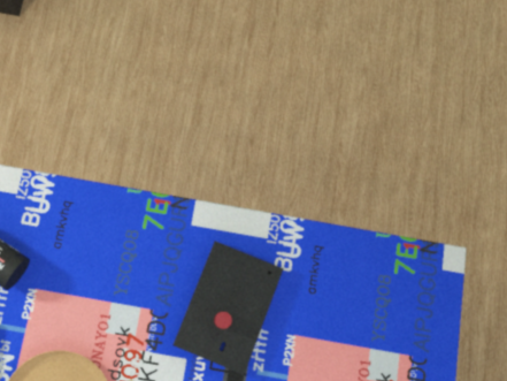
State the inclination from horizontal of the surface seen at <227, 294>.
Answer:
0 deg
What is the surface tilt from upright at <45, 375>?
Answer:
90 deg
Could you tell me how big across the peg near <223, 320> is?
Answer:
2.2 cm
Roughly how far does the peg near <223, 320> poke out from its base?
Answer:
2.2 cm
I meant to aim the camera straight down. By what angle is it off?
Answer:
14 deg
